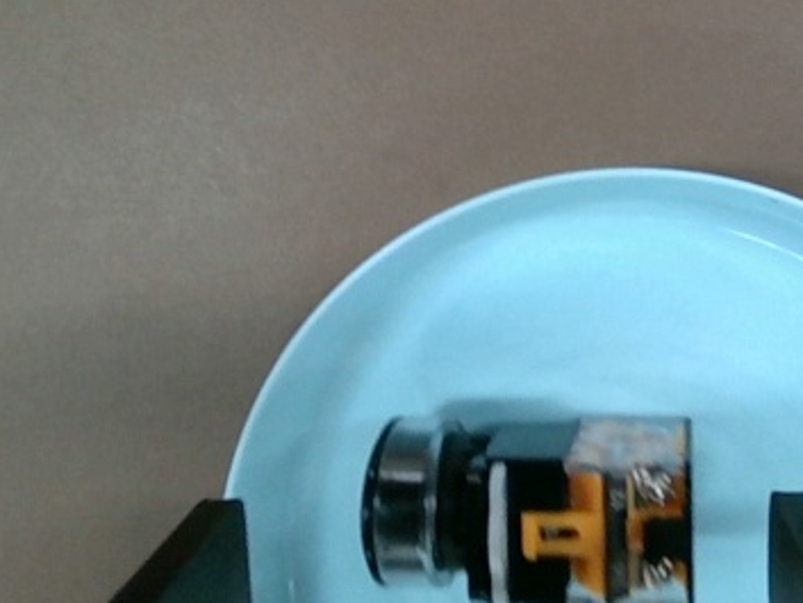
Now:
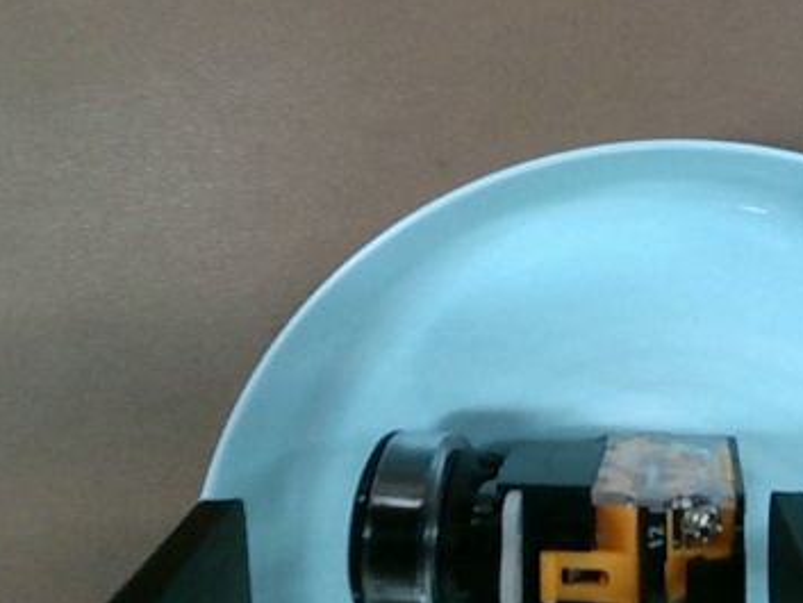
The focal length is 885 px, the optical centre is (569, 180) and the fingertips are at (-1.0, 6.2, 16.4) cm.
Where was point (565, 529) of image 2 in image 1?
[542, 494]
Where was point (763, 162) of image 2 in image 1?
[718, 189]
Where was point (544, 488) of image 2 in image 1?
[524, 460]
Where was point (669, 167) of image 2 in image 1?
[636, 190]
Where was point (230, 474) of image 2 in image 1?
[255, 452]
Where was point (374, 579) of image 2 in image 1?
[382, 539]
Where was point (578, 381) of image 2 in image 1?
[555, 372]
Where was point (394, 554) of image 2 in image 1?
[399, 519]
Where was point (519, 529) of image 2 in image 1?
[504, 495]
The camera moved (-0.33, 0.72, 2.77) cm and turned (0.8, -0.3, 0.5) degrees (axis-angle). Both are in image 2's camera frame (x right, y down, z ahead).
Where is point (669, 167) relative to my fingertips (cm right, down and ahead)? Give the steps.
In image 1: (636, 190)
Lens distortion: small
With the camera's turn undone = (636, 190) rotated by (-0.8, 0.3, -0.5) degrees = (641, 202)
Shift in y = 202 - 167 = 35 px
Pixels from centre = 202 - 180 = 22 px
Depth = (focal length * move down - pixels from centre * move ahead) / shift = (885 * 0.72 - 22 * 2.77) / 35 = (637.2 - 60.94) / 35 = 576.26 / 35 = 16.5 cm
Right of the camera = (x - centre x) * depth / focal length = (669 - 569) * 16.5 / 885 = 1.9 cm
Down from the camera = (y - centre y) * depth / focal length = (167 - 180) * 16.5 / 885 = -0.2 cm
From the fingertips = (right, down, depth) - fingertips = (1.9, -0.2, 16.5) - (-1.0, 6.2, 16.4) = (2.9, -6.4, 0.1) cm
Would closing now pinch that exact spot? no
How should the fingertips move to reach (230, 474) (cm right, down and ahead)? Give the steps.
In image 1: (255, 452)
Lens distortion: small
With the camera's turn undone = (255, 452) rotated by (-0.8, 0.3, -0.5) degrees = (261, 468)
Shift in x = 261 - 230 = 31 px
Pixels from centre = 261 - 569 = -308 px
Depth = (focal length * move right - pixels from centre * move ahead) / shift = (885 * (-0.33) - (-308) * 2.77) / 31 = (-292.05 - (-853.16)) / 31 = 561.11 / 31 = 18.1 cm
Right of the camera = (x - centre x) * depth / focal length = (230 - 569) * 18.1 / 885 = -6.9 cm
Down from the camera = (y - centre y) * depth / focal length = (474 - 180) * 18.1 / 885 = 6.0 cm
From the fingertips = (right, down, depth) - fingertips = (-6.9, 6.0, 18.1) - (-1.0, 6.2, 16.4) = (-5.9, -0.2, 1.7) cm
Would closing now pinch that exact spot? no
